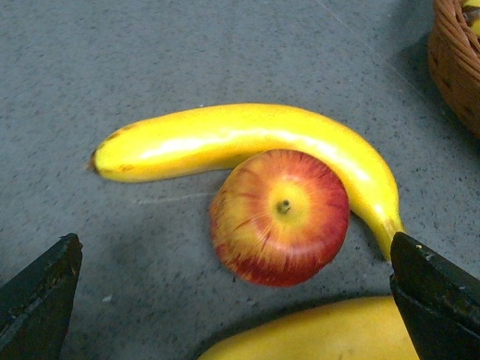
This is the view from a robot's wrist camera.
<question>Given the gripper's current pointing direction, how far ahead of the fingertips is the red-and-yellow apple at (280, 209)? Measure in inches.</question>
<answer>2.4</answer>
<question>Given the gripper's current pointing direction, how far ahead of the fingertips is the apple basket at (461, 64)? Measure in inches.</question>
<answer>5.8</answer>
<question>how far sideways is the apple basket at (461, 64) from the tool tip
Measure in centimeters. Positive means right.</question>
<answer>+15.4</answer>
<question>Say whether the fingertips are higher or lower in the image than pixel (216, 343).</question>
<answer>Higher.</answer>
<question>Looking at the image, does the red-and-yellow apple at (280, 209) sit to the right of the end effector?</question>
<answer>Yes.</answer>
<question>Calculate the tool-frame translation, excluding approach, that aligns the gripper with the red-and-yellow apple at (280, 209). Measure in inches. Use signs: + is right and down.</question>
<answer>(+1.2, +1.4)</answer>
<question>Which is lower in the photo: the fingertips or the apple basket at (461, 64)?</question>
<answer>The fingertips.</answer>
